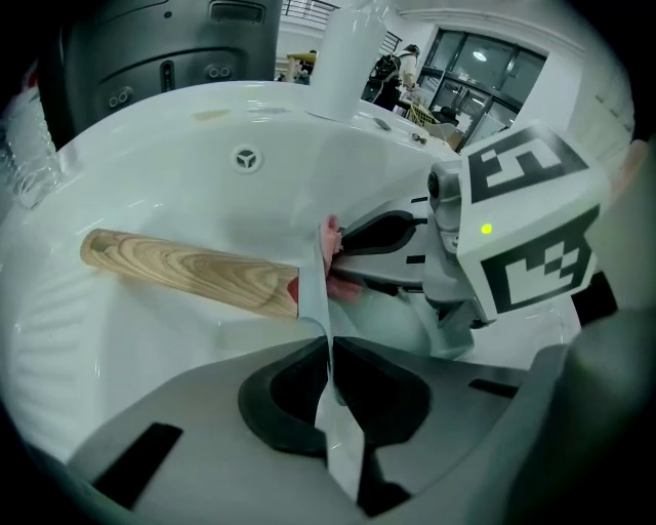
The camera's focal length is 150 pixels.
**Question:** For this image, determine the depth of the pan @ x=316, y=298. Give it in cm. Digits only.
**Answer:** 12.0

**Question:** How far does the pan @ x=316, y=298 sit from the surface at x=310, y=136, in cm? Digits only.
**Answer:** 13.9

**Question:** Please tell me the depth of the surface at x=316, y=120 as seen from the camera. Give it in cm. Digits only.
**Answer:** 10.5

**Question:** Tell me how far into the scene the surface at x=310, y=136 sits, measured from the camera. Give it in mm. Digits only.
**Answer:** 113

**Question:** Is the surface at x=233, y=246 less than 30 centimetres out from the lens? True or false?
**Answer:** true

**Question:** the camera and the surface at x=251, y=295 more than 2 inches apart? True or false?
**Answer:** true

